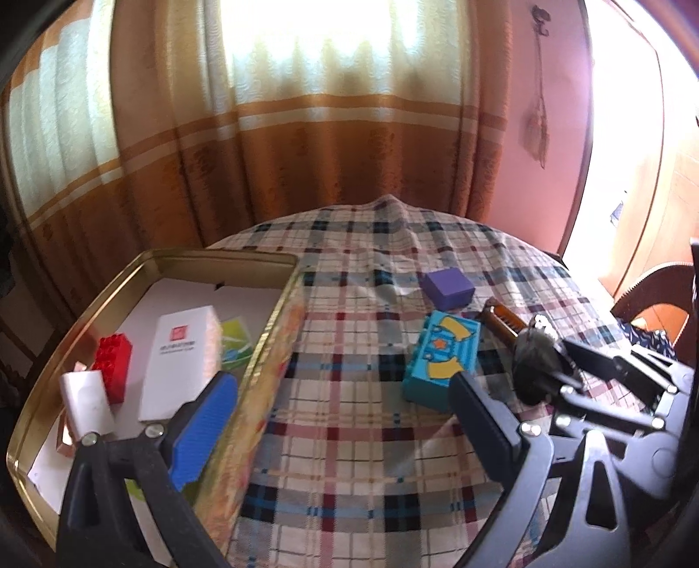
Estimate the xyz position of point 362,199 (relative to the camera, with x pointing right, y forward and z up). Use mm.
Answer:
(50, 615, 243)

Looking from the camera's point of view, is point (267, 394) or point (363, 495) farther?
point (267, 394)

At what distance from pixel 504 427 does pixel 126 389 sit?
25.0 cm

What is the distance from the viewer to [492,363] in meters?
0.187

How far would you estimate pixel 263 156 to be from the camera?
532mm

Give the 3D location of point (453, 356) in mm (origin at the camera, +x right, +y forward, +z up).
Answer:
(73, 160, -37)

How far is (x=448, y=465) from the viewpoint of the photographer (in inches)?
5.22

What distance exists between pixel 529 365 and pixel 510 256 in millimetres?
202

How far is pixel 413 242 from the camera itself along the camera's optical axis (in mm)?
314

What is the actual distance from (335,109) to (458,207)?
1.199 feet

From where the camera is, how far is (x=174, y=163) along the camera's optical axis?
1.658 feet

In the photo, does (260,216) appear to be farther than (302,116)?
Yes

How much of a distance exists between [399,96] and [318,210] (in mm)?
373

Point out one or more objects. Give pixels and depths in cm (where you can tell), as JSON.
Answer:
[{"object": "gold tin", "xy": [271, 332], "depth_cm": 15.7}, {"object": "small white pack", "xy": [85, 402]}, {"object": "green card", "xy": [236, 341], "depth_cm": 16.8}, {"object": "blue brick", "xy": [441, 363], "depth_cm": 15.7}, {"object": "red brick", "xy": [115, 367]}, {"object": "white box", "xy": [181, 354], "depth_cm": 12.6}]

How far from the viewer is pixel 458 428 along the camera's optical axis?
15.1 centimetres

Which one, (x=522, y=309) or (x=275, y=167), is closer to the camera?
(x=522, y=309)

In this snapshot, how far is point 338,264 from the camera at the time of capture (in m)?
0.294

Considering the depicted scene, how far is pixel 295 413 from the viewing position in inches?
6.62
